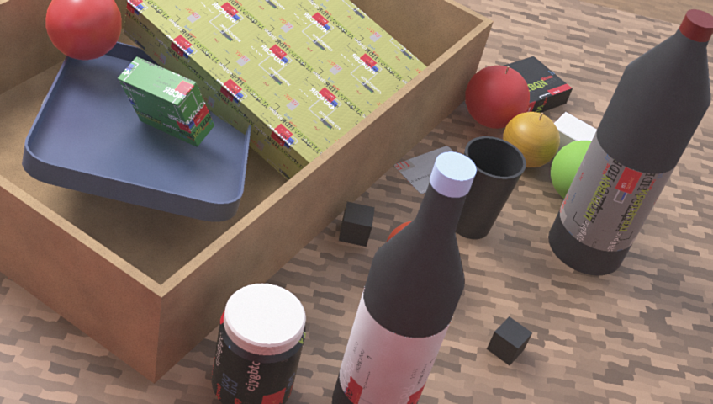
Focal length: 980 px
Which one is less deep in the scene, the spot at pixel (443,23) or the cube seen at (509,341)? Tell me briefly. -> Should be the cube seen at (509,341).
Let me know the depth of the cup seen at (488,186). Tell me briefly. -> About 102.8 cm.
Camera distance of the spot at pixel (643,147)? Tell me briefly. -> Close to 96.5 cm.
